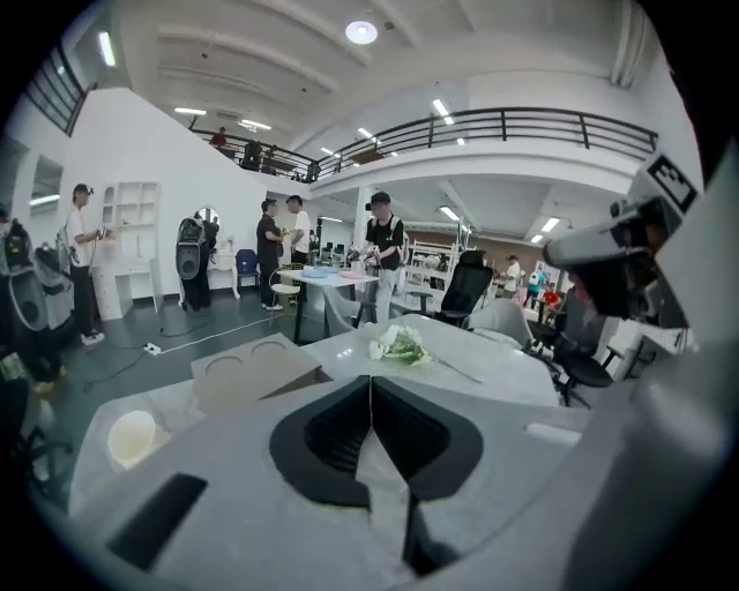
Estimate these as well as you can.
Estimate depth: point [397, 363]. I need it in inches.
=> 18.4 inches.
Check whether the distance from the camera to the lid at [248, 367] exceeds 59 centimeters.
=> Nope.
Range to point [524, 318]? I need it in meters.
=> 1.042 meters.
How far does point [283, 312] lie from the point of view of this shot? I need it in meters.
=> 2.465 meters.
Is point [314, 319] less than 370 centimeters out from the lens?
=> Yep.
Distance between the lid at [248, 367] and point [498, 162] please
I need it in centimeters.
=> 326.2 centimeters.
